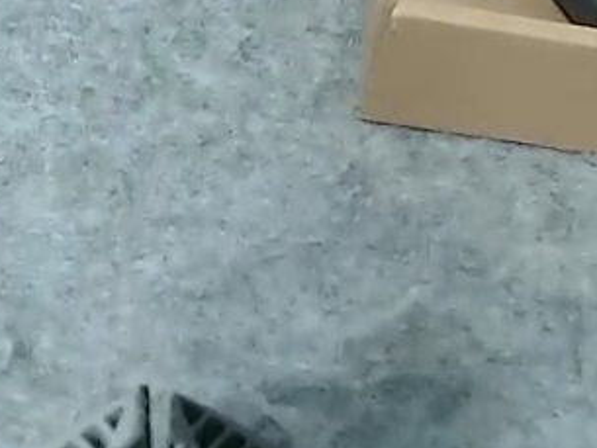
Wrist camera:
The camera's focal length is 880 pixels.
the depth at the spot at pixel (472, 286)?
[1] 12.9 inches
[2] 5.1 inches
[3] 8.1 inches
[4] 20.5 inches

3

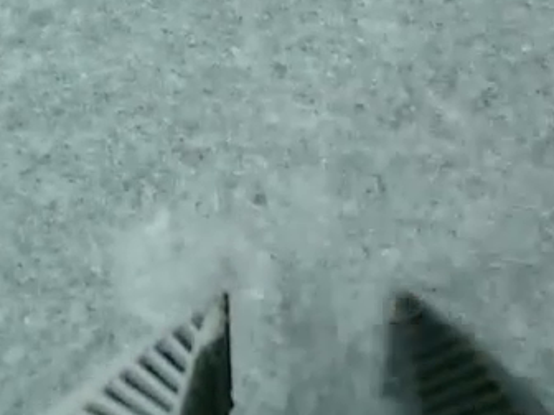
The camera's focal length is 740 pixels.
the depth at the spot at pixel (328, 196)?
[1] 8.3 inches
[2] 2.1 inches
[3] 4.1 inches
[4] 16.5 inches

1

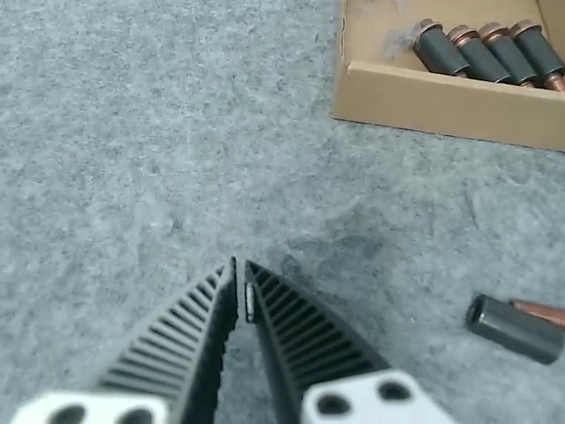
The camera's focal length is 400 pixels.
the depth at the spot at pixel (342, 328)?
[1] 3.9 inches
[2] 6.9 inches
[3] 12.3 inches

1

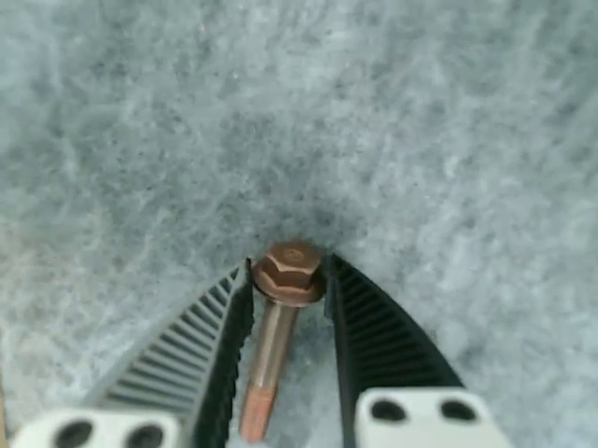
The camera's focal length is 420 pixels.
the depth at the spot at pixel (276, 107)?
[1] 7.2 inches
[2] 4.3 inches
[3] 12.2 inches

2

